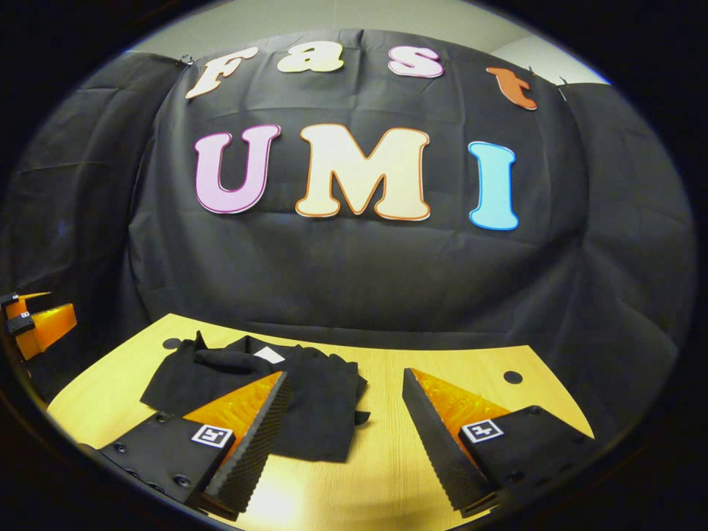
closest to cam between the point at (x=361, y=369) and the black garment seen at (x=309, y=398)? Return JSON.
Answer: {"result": "black garment seen at (x=309, y=398)"}
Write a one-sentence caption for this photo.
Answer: A fisheye view of an open gripper over a table, with large decorative letters on the backdrop behind it.
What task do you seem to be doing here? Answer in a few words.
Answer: Handling or folding a garment
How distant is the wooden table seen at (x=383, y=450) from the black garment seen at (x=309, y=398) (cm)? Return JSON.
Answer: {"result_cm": 15.7}
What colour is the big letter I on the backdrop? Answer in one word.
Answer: Blue
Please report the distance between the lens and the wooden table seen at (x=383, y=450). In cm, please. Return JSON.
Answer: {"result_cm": 23.6}
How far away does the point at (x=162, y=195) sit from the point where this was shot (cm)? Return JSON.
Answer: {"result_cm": 63.2}
